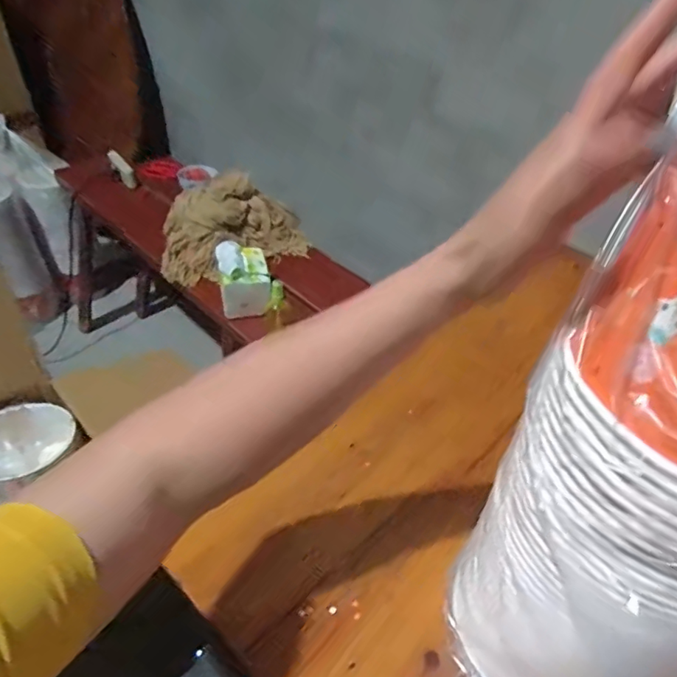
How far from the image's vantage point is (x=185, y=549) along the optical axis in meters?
0.476

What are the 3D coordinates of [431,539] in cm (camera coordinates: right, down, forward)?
(9.4, 20.3, 48.7)

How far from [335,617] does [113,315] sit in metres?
1.607

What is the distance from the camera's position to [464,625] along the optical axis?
39.8 cm

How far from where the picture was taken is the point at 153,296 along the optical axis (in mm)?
1813

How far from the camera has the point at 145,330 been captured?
6.036 ft

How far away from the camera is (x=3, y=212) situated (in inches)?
59.46

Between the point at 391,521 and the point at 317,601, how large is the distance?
0.361 ft

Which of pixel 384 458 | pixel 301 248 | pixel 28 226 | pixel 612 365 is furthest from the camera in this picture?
pixel 28 226

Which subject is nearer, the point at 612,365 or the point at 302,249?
the point at 612,365

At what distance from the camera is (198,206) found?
1.152m

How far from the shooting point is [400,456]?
55.5cm

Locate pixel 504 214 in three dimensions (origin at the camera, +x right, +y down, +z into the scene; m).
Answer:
(0.081, -0.060, 0.241)

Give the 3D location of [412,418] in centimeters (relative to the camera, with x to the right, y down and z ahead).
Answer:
(9.1, 9.8, 60.0)

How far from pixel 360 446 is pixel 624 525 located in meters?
0.369

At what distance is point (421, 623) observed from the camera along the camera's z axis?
1.378ft

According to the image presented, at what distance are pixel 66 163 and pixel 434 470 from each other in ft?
4.804

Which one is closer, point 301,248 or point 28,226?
point 301,248

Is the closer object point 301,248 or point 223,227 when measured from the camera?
point 223,227

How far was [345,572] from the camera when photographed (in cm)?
45.7

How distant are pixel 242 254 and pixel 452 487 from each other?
68.7 cm

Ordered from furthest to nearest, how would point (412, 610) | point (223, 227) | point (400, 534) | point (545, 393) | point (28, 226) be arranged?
point (28, 226), point (223, 227), point (400, 534), point (412, 610), point (545, 393)

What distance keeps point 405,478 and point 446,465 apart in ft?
0.176
